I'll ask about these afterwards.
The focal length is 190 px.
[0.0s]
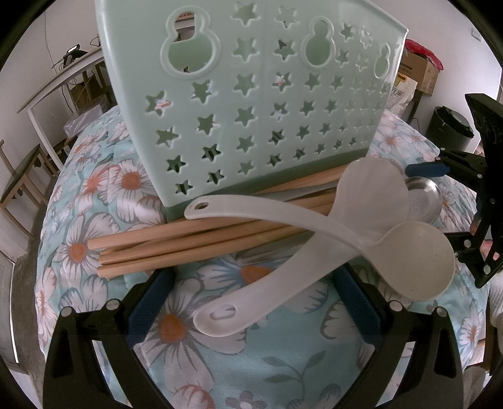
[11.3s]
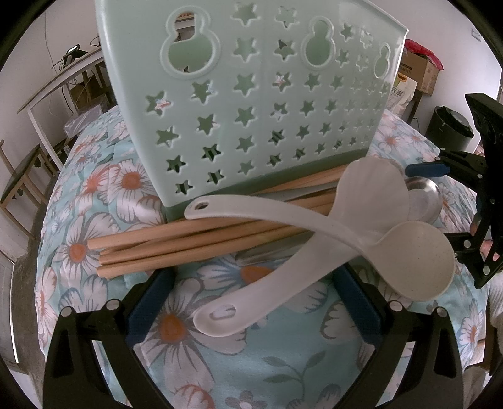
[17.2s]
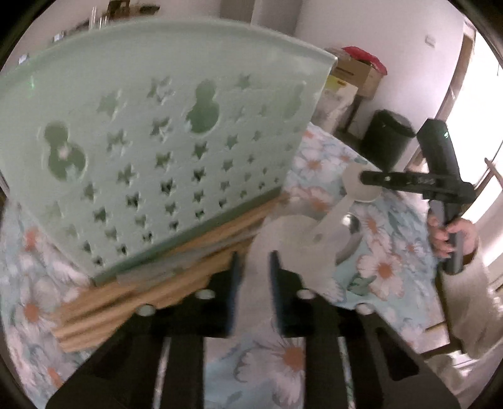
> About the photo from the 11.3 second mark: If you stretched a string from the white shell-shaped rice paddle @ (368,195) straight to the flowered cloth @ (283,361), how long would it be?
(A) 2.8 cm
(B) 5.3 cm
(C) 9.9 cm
(C)
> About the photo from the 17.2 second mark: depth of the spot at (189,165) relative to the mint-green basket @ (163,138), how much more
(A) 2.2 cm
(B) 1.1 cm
(A)
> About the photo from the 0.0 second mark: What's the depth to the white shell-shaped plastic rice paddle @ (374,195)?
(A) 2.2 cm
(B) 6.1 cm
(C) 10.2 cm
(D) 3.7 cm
(C)
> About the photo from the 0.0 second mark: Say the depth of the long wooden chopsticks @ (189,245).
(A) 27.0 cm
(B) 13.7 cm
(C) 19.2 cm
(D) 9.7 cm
(D)
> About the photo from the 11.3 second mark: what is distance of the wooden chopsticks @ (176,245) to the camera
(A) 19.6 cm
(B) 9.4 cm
(B)
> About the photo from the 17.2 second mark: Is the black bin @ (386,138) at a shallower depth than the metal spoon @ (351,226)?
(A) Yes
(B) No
(B)
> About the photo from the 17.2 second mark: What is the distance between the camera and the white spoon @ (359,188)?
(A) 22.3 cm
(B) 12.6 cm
(A)
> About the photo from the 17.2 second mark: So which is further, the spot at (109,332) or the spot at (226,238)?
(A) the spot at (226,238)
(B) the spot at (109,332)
(A)
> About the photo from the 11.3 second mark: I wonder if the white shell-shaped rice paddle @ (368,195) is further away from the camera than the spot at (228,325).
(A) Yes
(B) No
(A)
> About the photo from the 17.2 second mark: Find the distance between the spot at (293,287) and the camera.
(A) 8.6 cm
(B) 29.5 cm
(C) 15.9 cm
(A)
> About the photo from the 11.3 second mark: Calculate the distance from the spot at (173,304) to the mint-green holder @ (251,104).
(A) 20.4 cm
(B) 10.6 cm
(B)
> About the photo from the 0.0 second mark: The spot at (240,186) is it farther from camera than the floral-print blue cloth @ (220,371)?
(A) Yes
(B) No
(A)
